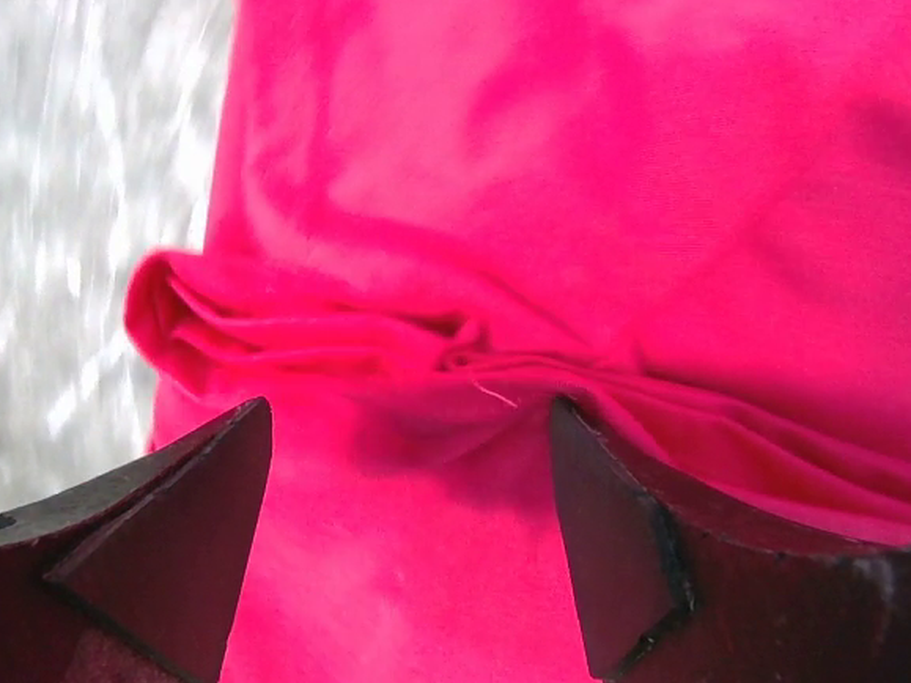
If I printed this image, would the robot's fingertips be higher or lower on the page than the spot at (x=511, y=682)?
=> Higher
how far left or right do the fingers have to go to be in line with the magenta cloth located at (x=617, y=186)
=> Right 1.8 inches
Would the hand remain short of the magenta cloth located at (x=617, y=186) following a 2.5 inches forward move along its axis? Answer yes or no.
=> No
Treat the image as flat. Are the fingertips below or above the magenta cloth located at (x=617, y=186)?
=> Below
